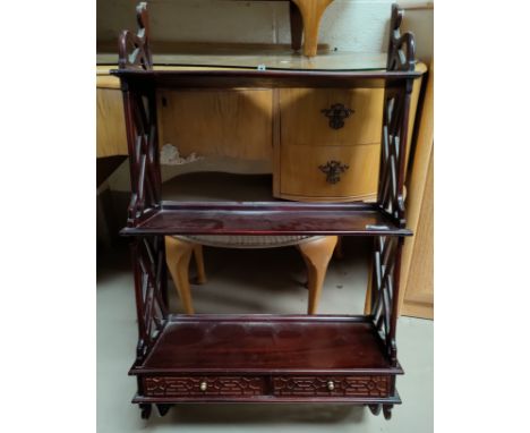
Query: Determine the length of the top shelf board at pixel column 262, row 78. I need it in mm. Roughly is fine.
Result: about 585 millimetres
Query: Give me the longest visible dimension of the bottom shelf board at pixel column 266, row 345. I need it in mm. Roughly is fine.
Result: about 559 millimetres
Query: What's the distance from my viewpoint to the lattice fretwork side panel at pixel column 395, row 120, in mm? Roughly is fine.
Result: about 999 millimetres
